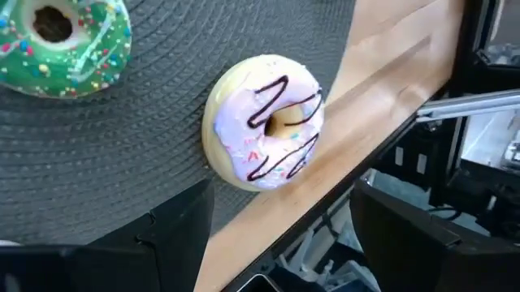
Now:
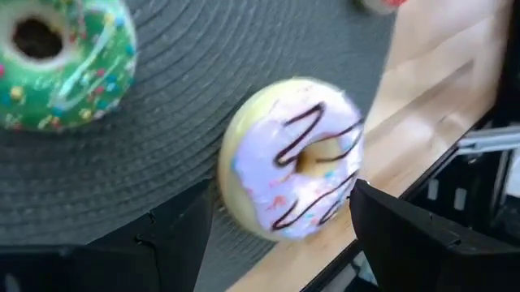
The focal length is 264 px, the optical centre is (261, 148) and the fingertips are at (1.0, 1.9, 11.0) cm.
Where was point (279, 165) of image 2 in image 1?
[252, 126]
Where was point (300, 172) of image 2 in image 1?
[270, 133]
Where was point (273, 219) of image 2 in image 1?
[248, 171]
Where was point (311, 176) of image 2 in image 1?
[279, 136]
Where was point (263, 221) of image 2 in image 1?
[240, 173]
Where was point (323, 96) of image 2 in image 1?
[288, 69]
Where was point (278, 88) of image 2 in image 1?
[250, 63]
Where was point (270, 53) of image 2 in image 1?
[244, 31]
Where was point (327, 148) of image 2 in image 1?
[292, 113]
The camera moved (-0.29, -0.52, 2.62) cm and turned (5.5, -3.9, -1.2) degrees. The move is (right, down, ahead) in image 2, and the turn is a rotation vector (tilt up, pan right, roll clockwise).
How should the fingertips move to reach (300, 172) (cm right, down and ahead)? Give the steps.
Same point in image 1: (270, 133)
Lens distortion: small
With the camera's turn undone = (270, 133) rotated by (-5.5, 3.9, 1.2) degrees = (288, 159)
Shift in y = 159 - 172 = -13 px
Pixels from centre = 159 - 148 = 11 px
Depth = (focal length * move down - pixels from centre * move ahead) / shift = (264 * (-0.52) - 11 * 2.62) / (-13) = (-137.28 - 28.82) / (-13) = -166.1 / (-13) = 12.8 cm
Right of the camera = (x - centre x) * depth / focal length = (300 - 261) * 12.8 / 264 = 1.9 cm
Down from the camera = (y - centre y) * depth / focal length = (172 - 148) * 12.8 / 264 = 1.2 cm
Offset = (right, down, depth) - fingertips = (1.9, 1.2, 12.8) - (1.0, 1.9, 11.0) = (0.9, -0.7, 1.8) cm
Is that point where the fingertips would close? no
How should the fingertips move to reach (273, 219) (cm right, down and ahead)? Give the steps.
Same point in image 1: (248, 171)
Lens distortion: small
With the camera's turn undone = (248, 171) rotated by (-5.5, 3.9, 1.2) degrees = (265, 197)
Shift in y = 197 - 219 = -22 px
Pixels from centre = 197 - 148 = 49 px
Depth = (focal length * move down - pixels from centre * move ahead) / shift = (264 * (-0.52) - 49 * 2.62) / (-22) = (-137.28 - 128.38) / (-22) = -265.66 / (-22) = 12.1 cm
Right of the camera = (x - centre x) * depth / focal length = (273 - 261) * 12.1 / 264 = 0.5 cm
Down from the camera = (y - centre y) * depth / focal length = (219 - 148) * 12.1 / 264 = 3.3 cm
Offset = (right, down, depth) - fingertips = (0.5, 3.3, 12.1) - (1.0, 1.9, 11.0) = (-0.5, 1.4, 1.1) cm
Is that point where the fingertips would close? maybe
